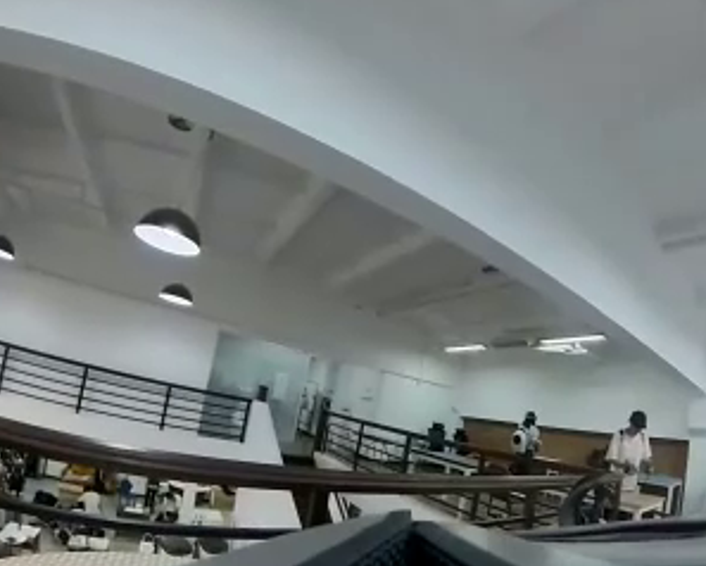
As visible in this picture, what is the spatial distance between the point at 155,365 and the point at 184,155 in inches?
170.07

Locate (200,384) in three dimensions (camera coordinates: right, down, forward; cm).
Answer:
(-319.5, 200.2, 707.1)

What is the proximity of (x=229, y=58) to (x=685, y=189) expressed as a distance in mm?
4142

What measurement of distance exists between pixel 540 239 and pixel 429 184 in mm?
925

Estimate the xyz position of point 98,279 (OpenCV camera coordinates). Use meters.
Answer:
(-4.796, -0.199, 6.250)

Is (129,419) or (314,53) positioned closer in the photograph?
(314,53)

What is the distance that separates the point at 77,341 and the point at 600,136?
856.8 centimetres

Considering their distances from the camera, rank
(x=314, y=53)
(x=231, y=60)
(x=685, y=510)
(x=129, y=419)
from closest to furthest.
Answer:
(x=231, y=60)
(x=314, y=53)
(x=685, y=510)
(x=129, y=419)

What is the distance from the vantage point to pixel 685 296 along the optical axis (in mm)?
3792

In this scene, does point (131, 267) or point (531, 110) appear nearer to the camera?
point (531, 110)

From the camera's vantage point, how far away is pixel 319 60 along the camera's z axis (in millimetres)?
1597

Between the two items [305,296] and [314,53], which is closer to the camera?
[314,53]

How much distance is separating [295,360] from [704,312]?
8.23 meters

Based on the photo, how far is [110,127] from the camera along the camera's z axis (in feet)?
13.18

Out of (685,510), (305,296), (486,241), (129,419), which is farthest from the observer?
(305,296)

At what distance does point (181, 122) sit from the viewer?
2689mm

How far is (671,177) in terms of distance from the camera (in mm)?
2757

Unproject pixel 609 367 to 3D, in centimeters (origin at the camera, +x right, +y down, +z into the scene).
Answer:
(484.5, 148.6, 557.2)

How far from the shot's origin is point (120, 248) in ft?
21.37

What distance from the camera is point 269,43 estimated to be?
1.49m

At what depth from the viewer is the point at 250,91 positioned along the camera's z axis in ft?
4.50

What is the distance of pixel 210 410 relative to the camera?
7.02 metres

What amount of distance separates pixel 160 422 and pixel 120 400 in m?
0.88
